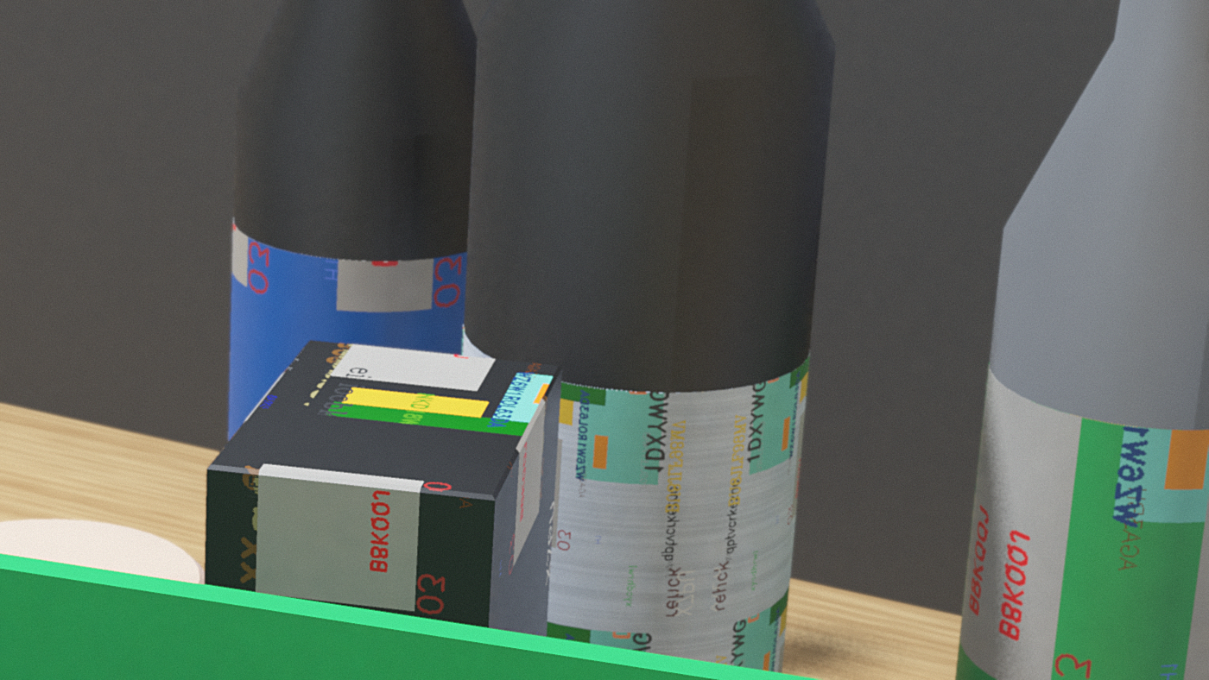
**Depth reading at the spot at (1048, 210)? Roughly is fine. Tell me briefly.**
Roughly 0.71 m.

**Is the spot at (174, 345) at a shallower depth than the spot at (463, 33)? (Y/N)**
N

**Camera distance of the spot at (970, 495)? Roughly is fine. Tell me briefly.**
Close to 0.96 m.

